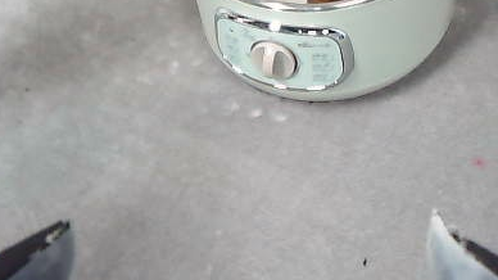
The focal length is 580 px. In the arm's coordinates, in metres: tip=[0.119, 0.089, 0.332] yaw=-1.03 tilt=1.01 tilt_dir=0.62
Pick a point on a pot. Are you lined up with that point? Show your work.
Pot: pixel (329, 25)
Spot straight below the gripper: below the image
Offset right in the image ≈ 0.028 m
Offset up in the image ≈ 0.263 m
Image right, in the arm's axes = (cos(yaw), sin(yaw)) = (cos(-1.03), sin(-1.03)) = (0.515, -0.857)
Image up, in the arm's axes = (-sin(yaw), cos(yaw)) = (0.857, 0.515)
Move = offset right × image right + offset up × image up = 0.028 × (0.515, -0.857) + 0.263 × (0.857, 0.515) = (0.240, 0.111) m
New position = tip + move = (0.119, 0.089) + (0.240, 0.111) = (0.359, 0.200) m
Length of the move = √(0.240² + 0.111²) = 0.264 m
Lined up (within 0.02 m)? 0.264 ≥ 0.02, so no
